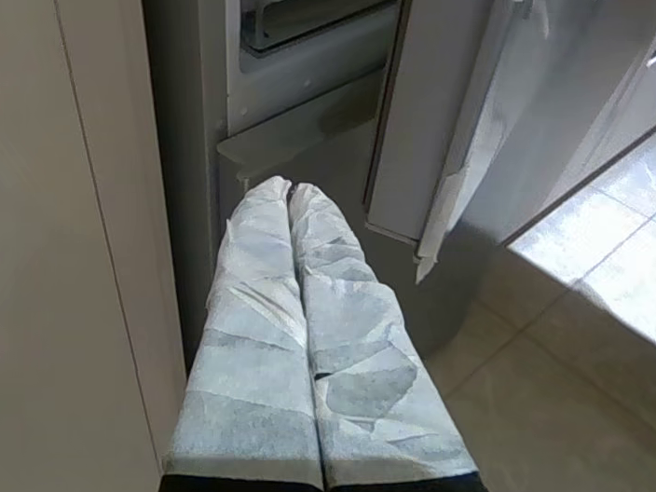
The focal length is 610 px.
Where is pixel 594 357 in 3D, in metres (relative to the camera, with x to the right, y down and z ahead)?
(0.566, 0.239, 1.427)

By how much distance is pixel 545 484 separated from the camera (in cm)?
120.0

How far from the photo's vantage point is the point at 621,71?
138.9 centimetres

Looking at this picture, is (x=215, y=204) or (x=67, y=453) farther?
(x=67, y=453)

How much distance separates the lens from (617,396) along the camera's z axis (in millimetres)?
1362

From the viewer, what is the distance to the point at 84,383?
0.663 meters

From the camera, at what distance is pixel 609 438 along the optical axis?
4.220ft

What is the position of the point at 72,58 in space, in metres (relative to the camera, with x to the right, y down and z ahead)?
(-0.186, -0.138, 0.419)

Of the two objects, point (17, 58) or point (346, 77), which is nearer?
point (17, 58)

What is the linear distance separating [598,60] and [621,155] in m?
0.870

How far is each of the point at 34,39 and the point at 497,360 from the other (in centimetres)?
120.8

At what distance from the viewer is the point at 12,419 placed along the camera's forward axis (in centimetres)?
60.8

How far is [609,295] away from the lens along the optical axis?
1570 millimetres

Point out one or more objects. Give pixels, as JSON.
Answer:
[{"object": "clear drawer", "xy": [304, 16]}]

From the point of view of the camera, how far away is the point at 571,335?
146.4cm

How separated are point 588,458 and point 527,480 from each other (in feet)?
0.447

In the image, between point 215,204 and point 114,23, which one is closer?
point 114,23

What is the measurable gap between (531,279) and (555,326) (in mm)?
145
